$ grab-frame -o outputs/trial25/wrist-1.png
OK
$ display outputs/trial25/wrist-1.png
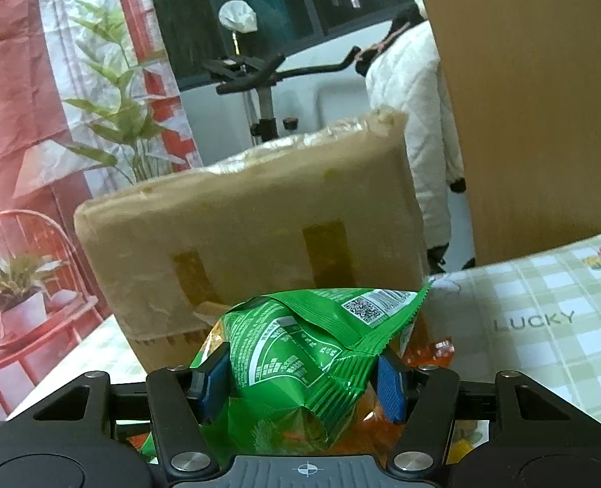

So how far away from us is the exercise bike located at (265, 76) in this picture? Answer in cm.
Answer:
Approximately 95.7 centimetres.
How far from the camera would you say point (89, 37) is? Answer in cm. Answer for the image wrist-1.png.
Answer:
Approximately 89.5 centimetres.
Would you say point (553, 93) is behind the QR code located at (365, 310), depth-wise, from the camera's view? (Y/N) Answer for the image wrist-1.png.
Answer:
Y.
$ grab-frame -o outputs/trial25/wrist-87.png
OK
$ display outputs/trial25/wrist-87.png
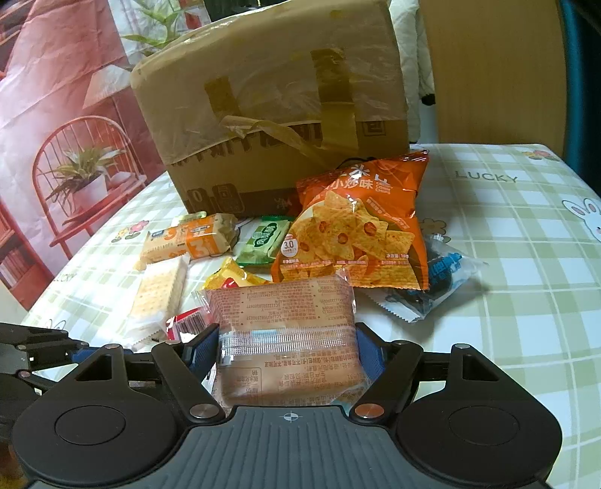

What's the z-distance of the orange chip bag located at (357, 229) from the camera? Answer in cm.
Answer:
Approximately 18.5 centimetres.
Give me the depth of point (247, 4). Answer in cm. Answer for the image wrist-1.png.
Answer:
Approximately 151.4 centimetres.
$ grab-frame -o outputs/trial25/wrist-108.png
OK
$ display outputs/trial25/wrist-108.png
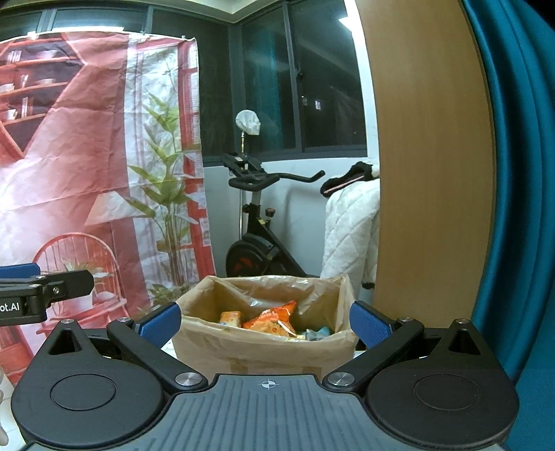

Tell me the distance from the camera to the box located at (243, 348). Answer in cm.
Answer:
Approximately 34.9 centimetres.
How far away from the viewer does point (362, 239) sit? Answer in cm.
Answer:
Approximately 82.4 centimetres.
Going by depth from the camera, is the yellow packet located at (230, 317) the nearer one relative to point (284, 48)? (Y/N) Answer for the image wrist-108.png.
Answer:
Y.
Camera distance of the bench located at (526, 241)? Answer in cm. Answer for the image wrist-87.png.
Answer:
Approximately 19.3 centimetres.
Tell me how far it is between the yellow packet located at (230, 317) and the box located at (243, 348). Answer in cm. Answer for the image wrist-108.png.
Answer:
Approximately 17.0 centimetres.
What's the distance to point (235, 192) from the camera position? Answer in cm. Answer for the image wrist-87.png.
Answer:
Approximately 32.0 centimetres.
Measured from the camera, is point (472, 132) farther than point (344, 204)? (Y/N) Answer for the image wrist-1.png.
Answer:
Y.
